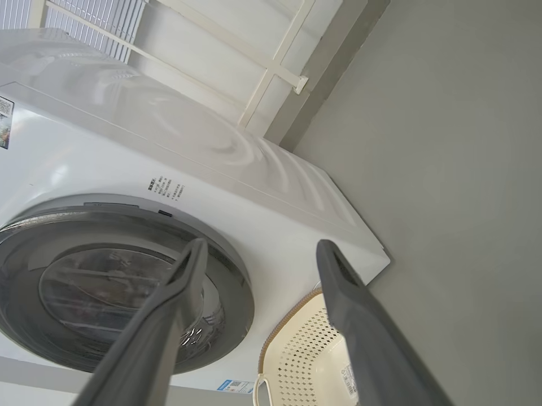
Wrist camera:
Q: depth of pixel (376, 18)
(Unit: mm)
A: roughly 1080 millimeters
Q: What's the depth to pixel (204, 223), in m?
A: roughly 0.45 meters
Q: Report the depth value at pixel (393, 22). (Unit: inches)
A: roughly 39 inches
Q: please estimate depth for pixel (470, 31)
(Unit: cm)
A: roughly 68 centimeters
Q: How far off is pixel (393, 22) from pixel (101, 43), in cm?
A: roughly 114 centimeters
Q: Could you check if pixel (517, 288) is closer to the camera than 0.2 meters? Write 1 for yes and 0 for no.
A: 0
